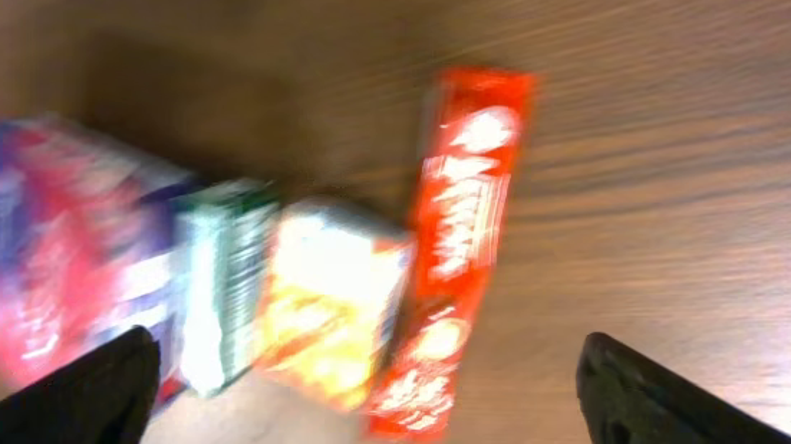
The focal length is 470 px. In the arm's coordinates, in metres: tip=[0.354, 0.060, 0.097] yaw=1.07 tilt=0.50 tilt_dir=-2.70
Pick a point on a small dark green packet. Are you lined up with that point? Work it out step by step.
Small dark green packet: pixel (228, 214)
Going straight down, the gripper lands at: (465, 243)
Offset right in the picture ≈ -0.097 m
Offset up in the picture ≈ 0.006 m
Picture right, in the arm's axes = (cos(yaw), sin(yaw)) = (cos(1.07), sin(1.07)) = (0.480, 0.877)
Picture up, in the arm's axes = (-sin(yaw), cos(yaw)) = (-0.877, 0.480)
Move = offset right × picture right + offset up × picture up = -0.097 × (0.480, 0.877) + 0.006 × (-0.877, 0.480) = (-0.052, -0.082) m
Goal = tip + move = (0.354, 0.060) + (-0.052, -0.082) = (0.302, -0.022) m
Length of the move = √((-0.052)² + (-0.082)²) = 0.097 m
Lined up (within 0.02 m)? 0.097 ≥ 0.02, so no
